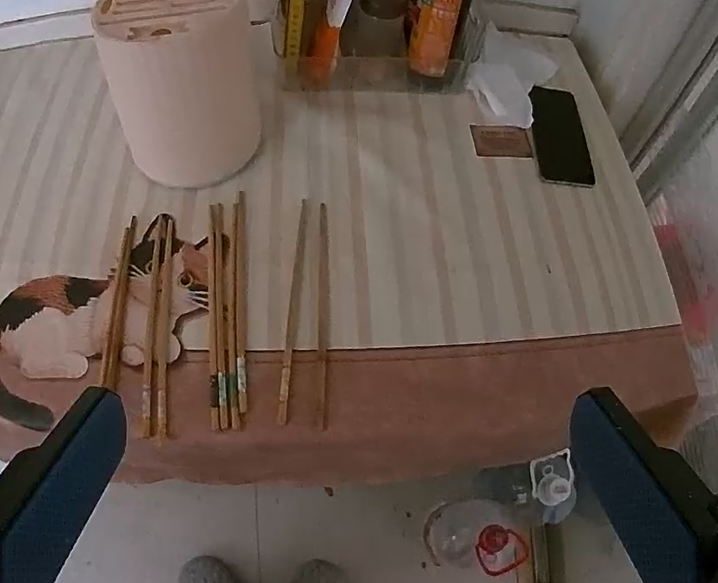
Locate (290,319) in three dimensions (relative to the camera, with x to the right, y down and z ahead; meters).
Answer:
(-0.069, 0.028, 0.540)

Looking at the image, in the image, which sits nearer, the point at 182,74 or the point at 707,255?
the point at 182,74

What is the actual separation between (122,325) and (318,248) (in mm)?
226

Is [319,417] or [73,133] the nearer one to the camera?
[319,417]

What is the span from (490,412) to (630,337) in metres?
0.199

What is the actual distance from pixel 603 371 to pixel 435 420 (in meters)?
0.200

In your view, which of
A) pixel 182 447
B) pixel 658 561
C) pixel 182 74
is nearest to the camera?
pixel 658 561

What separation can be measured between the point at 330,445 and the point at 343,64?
0.446 meters

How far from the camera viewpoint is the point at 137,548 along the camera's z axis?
1119 millimetres

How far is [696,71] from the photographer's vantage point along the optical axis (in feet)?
1.864

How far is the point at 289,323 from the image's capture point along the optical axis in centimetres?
53.8

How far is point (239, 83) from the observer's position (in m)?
0.496

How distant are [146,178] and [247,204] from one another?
0.429 ft

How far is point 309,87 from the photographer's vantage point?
2.131 feet

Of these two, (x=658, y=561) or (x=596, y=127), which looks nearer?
(x=658, y=561)

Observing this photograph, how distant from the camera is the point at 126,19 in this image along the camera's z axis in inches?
16.20

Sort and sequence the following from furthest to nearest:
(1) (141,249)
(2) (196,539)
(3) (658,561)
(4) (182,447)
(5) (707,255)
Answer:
1. (2) (196,539)
2. (5) (707,255)
3. (1) (141,249)
4. (4) (182,447)
5. (3) (658,561)

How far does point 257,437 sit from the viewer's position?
498 mm

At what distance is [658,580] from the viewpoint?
75 mm

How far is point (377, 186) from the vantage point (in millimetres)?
606

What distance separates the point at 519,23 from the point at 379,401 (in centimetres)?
59.8

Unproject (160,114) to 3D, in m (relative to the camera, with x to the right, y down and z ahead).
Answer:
(-0.189, -0.165, 0.462)

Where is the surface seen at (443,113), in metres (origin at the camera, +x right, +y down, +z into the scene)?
(0.110, -0.228, 0.656)
